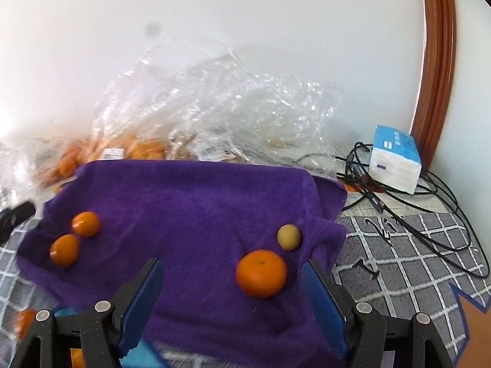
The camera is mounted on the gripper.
Prompt: check: width of the small yellow fruit < 0.056 meters? True or false?
Response: True

Prompt: I want to know how far the purple towel is from the camera.
Response: 0.26 meters

Prompt: What distance is the blue-white box from the camera at?
Response: 0.27 meters

Prompt: For this photo, is the mandarin or the small yellow fruit closer to the camera?
Response: The mandarin

